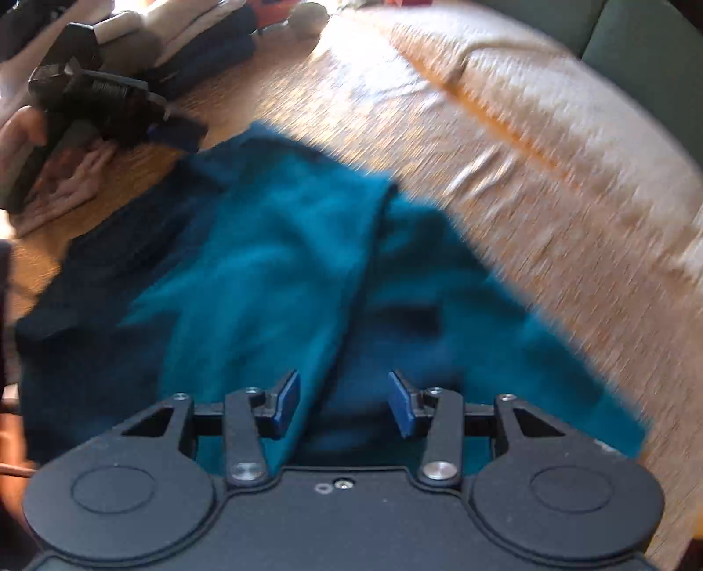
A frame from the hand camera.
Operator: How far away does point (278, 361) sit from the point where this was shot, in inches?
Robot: Around 8.3 inches.
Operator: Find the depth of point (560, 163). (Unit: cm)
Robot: Around 49.6 centimetres.
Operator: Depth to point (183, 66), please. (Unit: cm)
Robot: The camera is 36.5 centimetres from point (183, 66).
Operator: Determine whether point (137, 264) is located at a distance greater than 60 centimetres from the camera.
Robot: nope
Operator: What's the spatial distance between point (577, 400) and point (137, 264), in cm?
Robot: About 40.3 centimetres apart.
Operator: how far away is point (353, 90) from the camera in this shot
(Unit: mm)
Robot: Approximately 378 millimetres.
